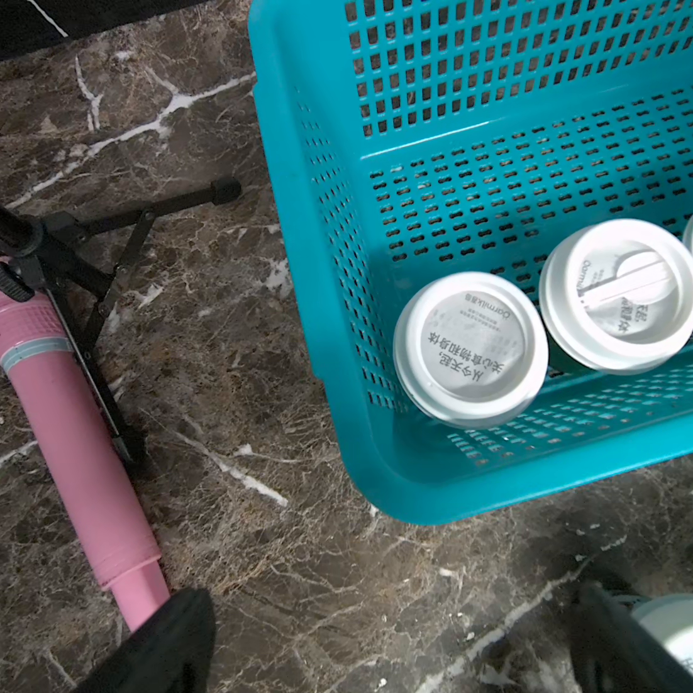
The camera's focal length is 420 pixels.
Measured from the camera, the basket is 0.308 m away.
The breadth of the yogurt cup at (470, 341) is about 0.068 m.
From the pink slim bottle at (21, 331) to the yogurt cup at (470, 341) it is 0.258 m.
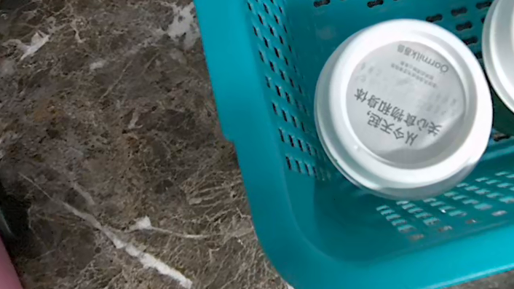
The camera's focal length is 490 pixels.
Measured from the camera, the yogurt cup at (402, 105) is 0.205 m away.
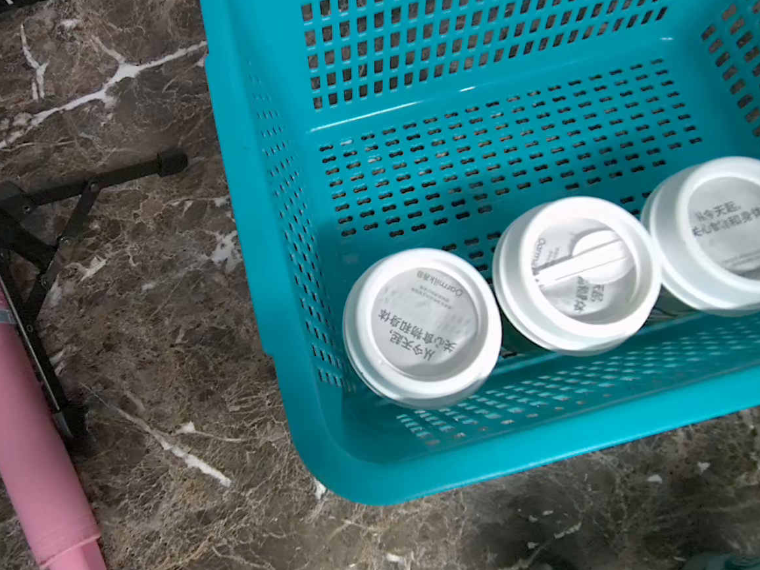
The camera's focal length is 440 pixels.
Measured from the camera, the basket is 0.313 m away.
